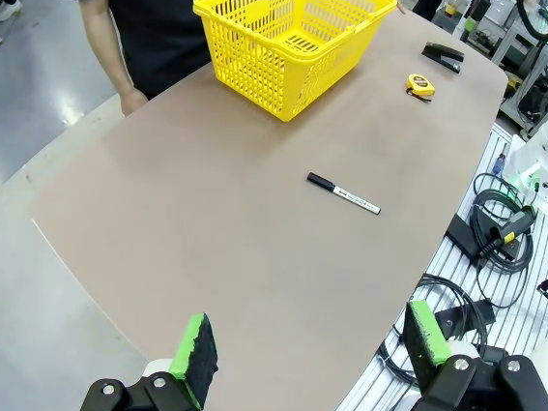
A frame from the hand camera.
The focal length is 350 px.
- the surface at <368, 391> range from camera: 56.0 centimetres.
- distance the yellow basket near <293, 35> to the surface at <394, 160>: 40.8 centimetres.
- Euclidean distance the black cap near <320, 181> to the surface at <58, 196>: 45.9 centimetres.
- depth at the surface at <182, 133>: 61.8 centimetres.
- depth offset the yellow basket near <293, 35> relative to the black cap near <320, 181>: 20.4 centimetres.
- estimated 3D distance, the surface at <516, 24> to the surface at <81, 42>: 295.3 centimetres.
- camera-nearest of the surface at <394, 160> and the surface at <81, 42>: The surface at <394, 160>.
